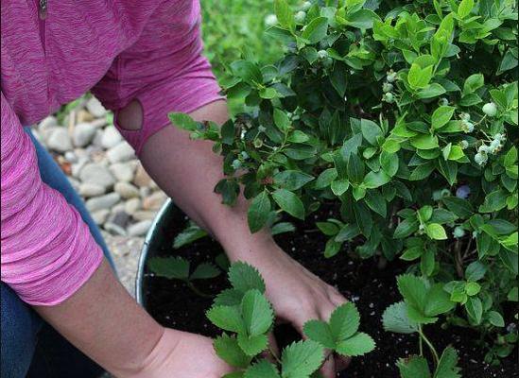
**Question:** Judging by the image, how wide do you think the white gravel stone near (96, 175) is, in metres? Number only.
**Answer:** 0.04

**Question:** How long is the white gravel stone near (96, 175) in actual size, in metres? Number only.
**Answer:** 0.07

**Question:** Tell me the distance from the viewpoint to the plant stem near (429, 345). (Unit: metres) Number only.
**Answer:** 1.60

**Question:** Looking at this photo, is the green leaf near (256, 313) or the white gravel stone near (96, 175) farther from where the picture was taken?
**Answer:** white gravel stone

